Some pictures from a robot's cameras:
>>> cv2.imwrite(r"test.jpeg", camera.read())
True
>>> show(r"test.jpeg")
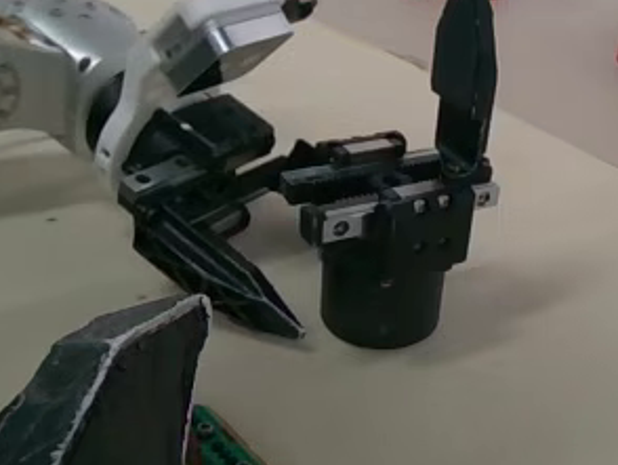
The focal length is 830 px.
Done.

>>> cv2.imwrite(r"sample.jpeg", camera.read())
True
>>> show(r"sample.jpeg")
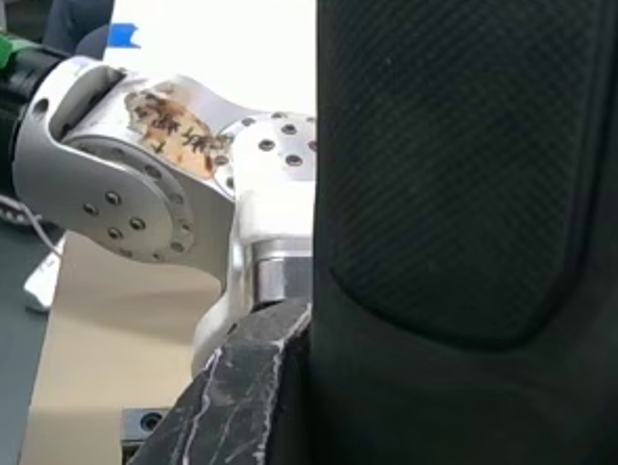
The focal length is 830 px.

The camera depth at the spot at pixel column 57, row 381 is 0.296 m.
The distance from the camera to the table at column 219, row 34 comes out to 0.580 m.
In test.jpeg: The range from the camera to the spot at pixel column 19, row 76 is 0.362 m.
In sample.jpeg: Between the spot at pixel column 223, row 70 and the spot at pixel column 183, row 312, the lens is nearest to the spot at pixel column 183, row 312.
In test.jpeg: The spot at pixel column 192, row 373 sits 0.103 m from the camera.
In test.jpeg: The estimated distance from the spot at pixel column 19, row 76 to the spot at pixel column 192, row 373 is 0.291 m.
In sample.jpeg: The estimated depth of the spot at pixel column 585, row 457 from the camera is 0.066 m.
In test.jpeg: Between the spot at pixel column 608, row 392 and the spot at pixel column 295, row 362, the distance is 0.113 m.
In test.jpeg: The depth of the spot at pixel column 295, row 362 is 0.297 m.
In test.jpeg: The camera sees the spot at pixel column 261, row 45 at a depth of 0.313 m.
